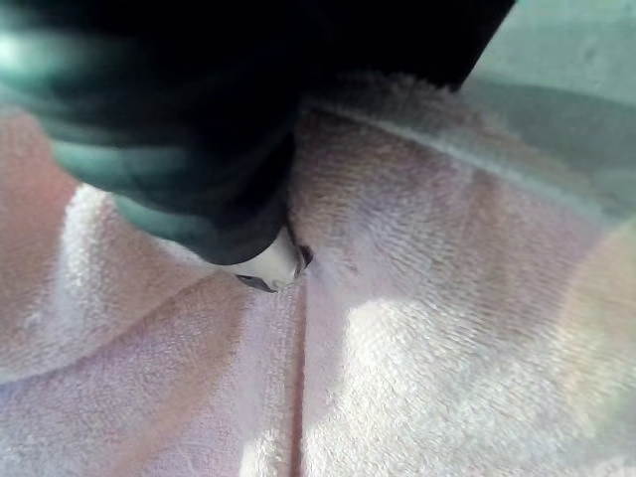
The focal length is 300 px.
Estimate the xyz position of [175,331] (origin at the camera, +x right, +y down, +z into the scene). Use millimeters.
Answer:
(-43, 26, 97)

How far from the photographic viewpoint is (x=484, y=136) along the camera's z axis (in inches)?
3.85

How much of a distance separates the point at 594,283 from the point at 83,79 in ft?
0.556

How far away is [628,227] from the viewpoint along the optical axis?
116 mm

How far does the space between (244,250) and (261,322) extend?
31mm

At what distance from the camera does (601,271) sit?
0.120m

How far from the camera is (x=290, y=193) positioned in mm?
84

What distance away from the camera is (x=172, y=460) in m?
0.107

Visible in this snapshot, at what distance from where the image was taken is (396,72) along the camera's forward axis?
0.264 ft

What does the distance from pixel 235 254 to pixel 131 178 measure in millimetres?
37

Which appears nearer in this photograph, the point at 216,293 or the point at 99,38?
the point at 99,38

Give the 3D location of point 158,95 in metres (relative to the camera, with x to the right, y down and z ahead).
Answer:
(-0.022, -0.022, 0.043)

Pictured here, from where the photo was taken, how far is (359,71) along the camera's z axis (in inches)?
2.99

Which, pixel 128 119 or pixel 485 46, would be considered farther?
pixel 485 46

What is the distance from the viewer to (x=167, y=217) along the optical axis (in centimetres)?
6.3

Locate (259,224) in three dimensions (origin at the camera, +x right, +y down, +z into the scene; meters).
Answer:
(-0.013, -0.007, 0.080)

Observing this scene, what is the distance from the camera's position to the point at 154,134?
4.7 cm

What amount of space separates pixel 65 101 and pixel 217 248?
4.6cm

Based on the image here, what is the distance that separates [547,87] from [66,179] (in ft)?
0.571

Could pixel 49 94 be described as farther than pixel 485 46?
No

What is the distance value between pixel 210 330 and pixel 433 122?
0.099 meters
